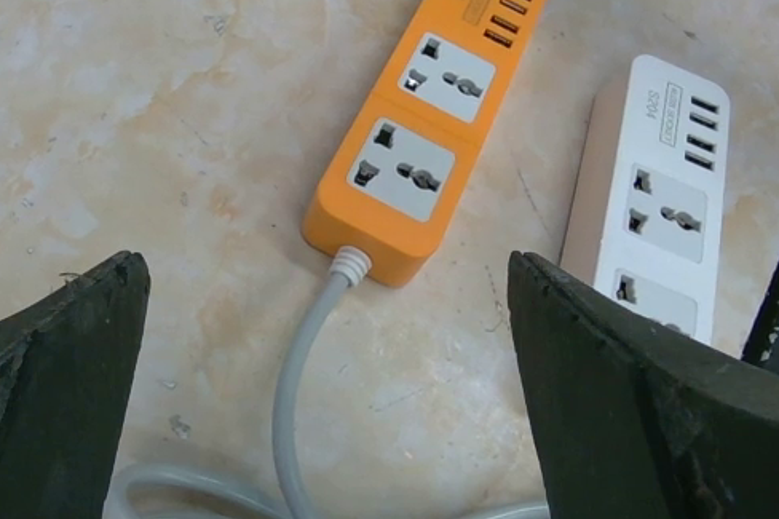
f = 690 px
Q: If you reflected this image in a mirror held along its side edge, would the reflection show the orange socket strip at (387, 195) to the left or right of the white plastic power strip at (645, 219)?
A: right
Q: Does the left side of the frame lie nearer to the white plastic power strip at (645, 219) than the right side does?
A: no
